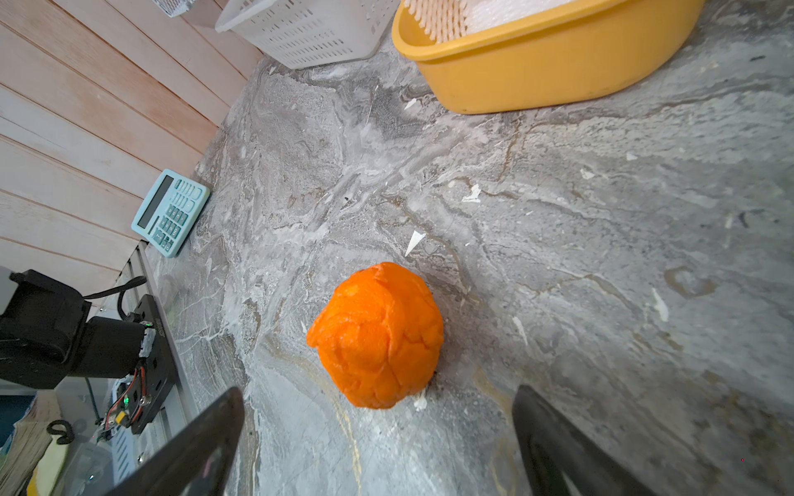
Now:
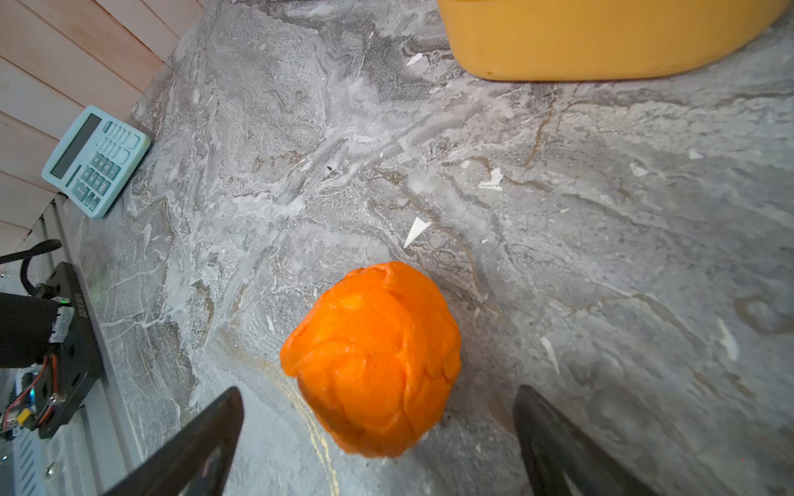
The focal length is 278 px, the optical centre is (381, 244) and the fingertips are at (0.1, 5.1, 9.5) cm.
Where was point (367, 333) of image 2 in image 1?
[360, 308]
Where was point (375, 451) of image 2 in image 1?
[371, 397]
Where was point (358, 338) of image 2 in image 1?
[354, 311]
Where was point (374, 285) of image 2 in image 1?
[367, 277]
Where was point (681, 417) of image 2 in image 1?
[624, 371]
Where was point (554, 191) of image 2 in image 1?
[521, 198]
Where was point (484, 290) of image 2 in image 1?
[468, 284]
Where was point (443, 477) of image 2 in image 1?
[439, 437]
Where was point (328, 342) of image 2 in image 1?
[334, 316]
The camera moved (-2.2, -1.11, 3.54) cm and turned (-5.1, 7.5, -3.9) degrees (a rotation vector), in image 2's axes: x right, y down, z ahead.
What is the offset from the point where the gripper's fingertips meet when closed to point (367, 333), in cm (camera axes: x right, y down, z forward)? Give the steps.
Match in image 1: (360, 308)
Lens distortion: small
With the camera's turn undone = (360, 308) rotated by (5.1, -7.5, 3.9) degrees = (320, 281)
Parallax in y = 281 - 333 = -52 px
Pixels from centre = 281 - 244 = 37 px
Depth = (focal length · move down - pixels from centre · move ahead) / parallax = (278 · (-1.11) - 37 · 3.54) / (-52) = (-308.58 - 130.98) / (-52) = -439.56 / (-52) = 8.5 cm
Right of the camera ≈ -0.4 cm
Down from the camera ≈ 2.5 cm
From the fingertips = (right, down, depth) - fingertips = (-0.4, 2.5, 8.5) - (0.1, 5.1, 9.5) = (-0.5, -2.6, -1.0) cm
Between the fingers? no
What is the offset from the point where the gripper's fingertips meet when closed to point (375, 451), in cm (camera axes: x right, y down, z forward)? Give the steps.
Match in image 1: (371, 397)
Lens distortion: small
With the camera's turn undone = (371, 397) rotated by (5.1, -7.5, 3.9) degrees = (326, 366)
Parallax in y = 366 - 451 = -85 px
Pixels from centre = 366 - 244 = 122 px
Depth = (focal length · move down - pixels from centre · move ahead) / parallax = (278 · (-1.11) - 122 · 3.54) / (-85) = (-308.58 - 431.88) / (-85) = -740.46 / (-85) = 8.7 cm
Right of the camera ≈ -0.2 cm
Down from the camera ≈ 6.1 cm
From the fingertips = (right, down, depth) - fingertips = (-0.2, 6.1, 8.7) - (0.1, 5.1, 9.5) = (-0.3, 1.0, -0.8) cm
Between the fingers? yes
